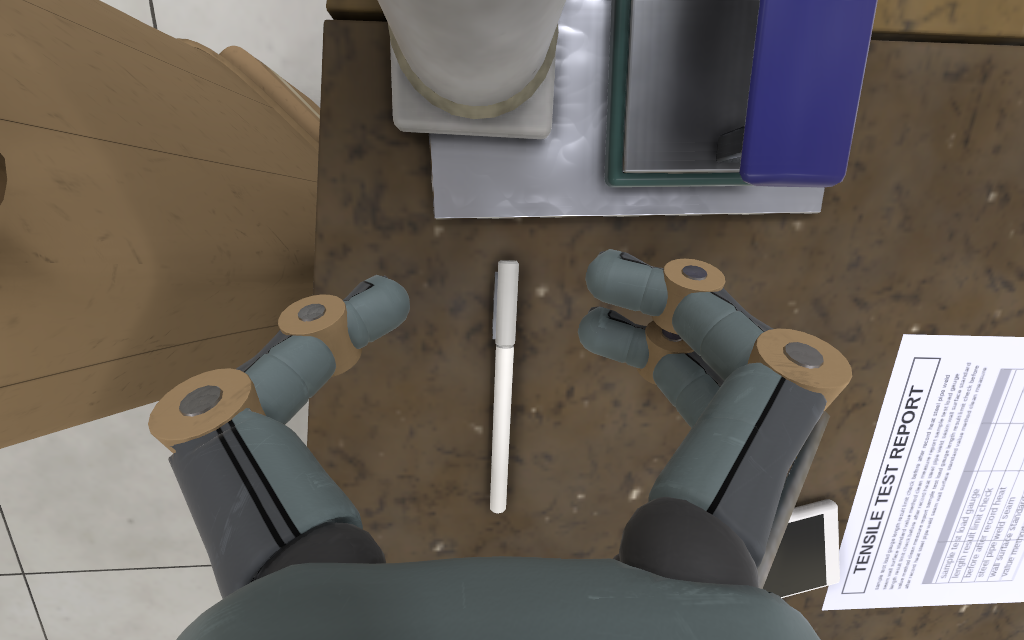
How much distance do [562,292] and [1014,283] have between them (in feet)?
0.894

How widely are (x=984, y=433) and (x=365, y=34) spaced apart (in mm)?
437

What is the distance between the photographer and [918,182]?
206 millimetres

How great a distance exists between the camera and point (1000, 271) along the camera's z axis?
223mm

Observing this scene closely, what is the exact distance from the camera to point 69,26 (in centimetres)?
30.4

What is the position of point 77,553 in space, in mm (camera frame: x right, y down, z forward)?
(-1206, 648, 1050)

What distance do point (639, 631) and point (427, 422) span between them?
19.7cm

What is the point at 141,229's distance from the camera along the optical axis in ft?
0.776

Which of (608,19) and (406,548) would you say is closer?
(608,19)

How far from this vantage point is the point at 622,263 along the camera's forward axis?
92 mm

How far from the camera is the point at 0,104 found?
200mm

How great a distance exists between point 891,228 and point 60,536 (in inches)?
70.22

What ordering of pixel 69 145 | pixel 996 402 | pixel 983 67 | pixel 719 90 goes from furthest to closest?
1. pixel 996 402
2. pixel 69 145
3. pixel 983 67
4. pixel 719 90

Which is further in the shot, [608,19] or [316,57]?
[316,57]

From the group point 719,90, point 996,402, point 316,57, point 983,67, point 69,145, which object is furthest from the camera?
point 316,57

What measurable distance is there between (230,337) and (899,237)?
53.7cm

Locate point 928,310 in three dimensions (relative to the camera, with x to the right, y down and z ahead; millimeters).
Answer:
(248, -6, 225)

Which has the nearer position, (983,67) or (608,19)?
(608,19)

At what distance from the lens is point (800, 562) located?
25.4cm

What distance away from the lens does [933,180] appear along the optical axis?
0.207 meters

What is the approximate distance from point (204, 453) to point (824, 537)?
13.42 inches

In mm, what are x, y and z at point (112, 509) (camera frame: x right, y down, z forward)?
(-1084, 514, 1026)

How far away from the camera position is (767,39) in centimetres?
12.1
